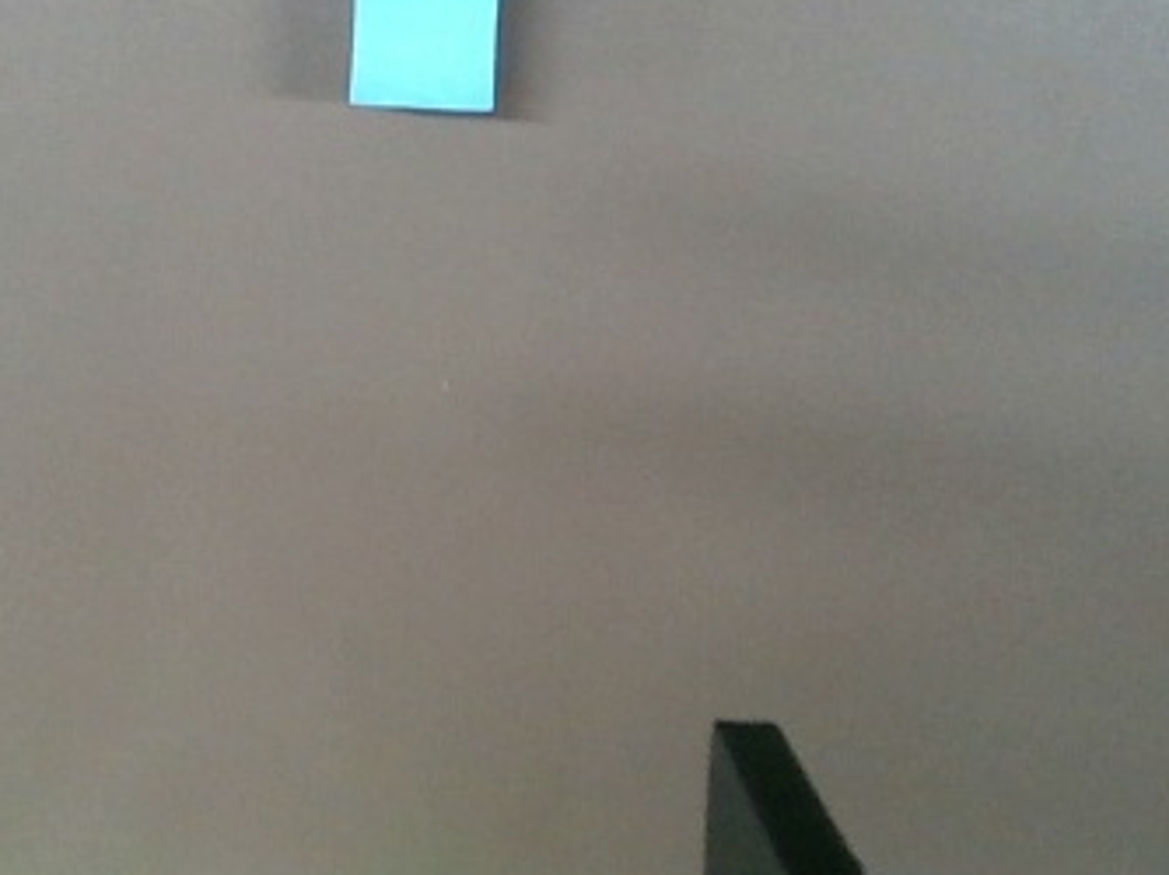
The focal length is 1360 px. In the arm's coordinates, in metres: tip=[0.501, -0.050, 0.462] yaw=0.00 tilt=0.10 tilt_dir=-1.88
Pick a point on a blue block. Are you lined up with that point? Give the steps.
Blue block: pixel (428, 8)
Going straight down, the gripper lands at: (406, 230)
Error right in the picture ≈ 0.012 m
Error up in the picture ≈ 0.099 m
Picture right, in the arm's axes = (cos(yaw), sin(yaw)) = (cos(0.00), sin(0.00)) = (1.000, 0.000)
Picture up, in the arm's axes = (-sin(yaw), cos(yaw)) = (0.000, 1.000)
Move = error right · picture right + error up · picture up = 0.012 · (1.000, 0.000) + 0.099 · (0.000, 1.000) = (0.012, 0.099) m
New position = tip + move = (0.501, -0.050) + (0.012, 0.099) = (0.513, 0.049) m
Distance to move = √(0.012² + 0.099²) = 0.100 m
Lined up (within 0.02 m)? 0.100 ≥ 0.02, so no
